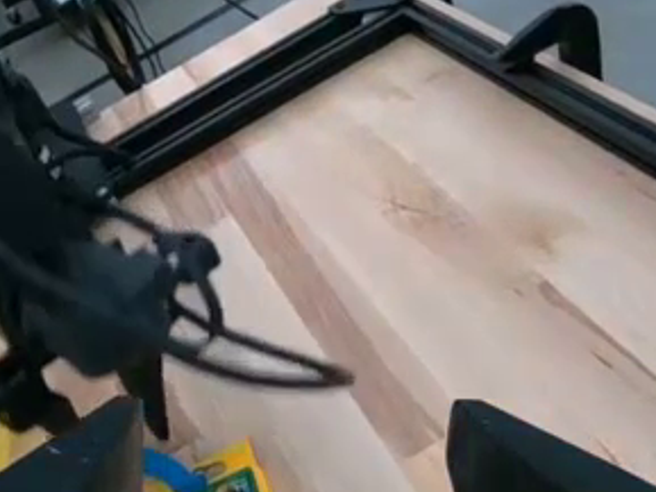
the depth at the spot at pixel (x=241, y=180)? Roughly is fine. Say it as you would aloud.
sixty-two centimetres
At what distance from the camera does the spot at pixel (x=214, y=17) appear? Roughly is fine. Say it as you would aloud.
two hundred ninety-seven centimetres
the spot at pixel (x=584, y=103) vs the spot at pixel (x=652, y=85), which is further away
the spot at pixel (x=652, y=85)
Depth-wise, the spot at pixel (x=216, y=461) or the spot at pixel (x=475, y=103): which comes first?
the spot at pixel (x=216, y=461)
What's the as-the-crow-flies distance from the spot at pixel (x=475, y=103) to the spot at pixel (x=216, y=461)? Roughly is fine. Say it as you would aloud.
thirty-four centimetres
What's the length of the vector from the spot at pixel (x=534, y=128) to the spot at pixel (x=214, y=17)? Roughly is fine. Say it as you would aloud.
two hundred sixty-three centimetres
